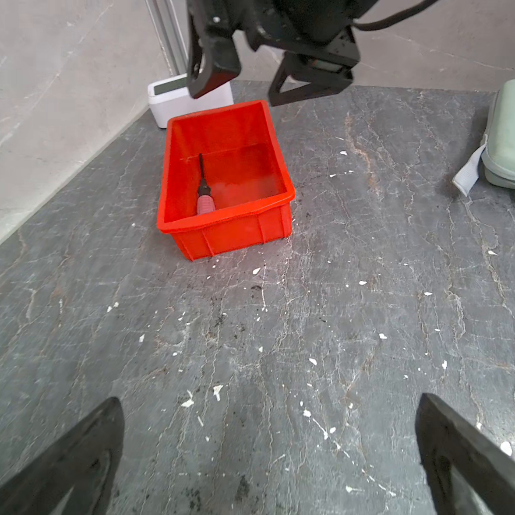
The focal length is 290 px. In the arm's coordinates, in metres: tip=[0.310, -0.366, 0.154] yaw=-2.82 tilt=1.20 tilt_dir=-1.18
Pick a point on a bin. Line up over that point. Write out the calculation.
Bin: pixel (237, 230)
Going straight down, the gripper lands at: (301, 480)
Error right in the image ≈ -0.047 m
Error up in the image ≈ 0.193 m
Image right, in the arm's axes = (cos(yaw), sin(yaw)) = (cos(-2.82), sin(-2.82)) = (-0.949, -0.316)
Image up, in the arm's axes = (-sin(yaw), cos(yaw)) = (0.316, -0.949)
Move = error right × image right + error up × image up = -0.047 × (-0.949, -0.316) + 0.193 × (0.316, -0.949) = (0.106, -0.168) m
Goal = tip + move = (0.310, -0.366) + (0.106, -0.168) = (0.416, -0.534) m
Length of the move = √(0.106² + (-0.168)²) = 0.199 m
Lined up to begin with (within 0.02 m)? 0.199 ≥ 0.02, so no
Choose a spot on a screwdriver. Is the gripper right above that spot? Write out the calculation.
Screwdriver: pixel (204, 195)
Going straight down, the gripper lands at: (301, 480)
Error right in the image ≈ -0.102 m
Error up in the image ≈ 0.280 m
Image right, in the arm's axes = (cos(yaw), sin(yaw)) = (cos(-2.82), sin(-2.82)) = (-0.949, -0.316)
Image up, in the arm's axes = (-sin(yaw), cos(yaw)) = (0.316, -0.949)
Move = error right × image right + error up × image up = -0.102 × (-0.949, -0.316) + 0.280 × (0.316, -0.949) = (0.185, -0.233) m
Goal = tip + move = (0.310, -0.366) + (0.185, -0.233) = (0.495, -0.599) m
Length of the move = √(0.185² + (-0.233)²) = 0.298 m
Lined up (within 0.02 m)? 0.298 ≥ 0.02, so no
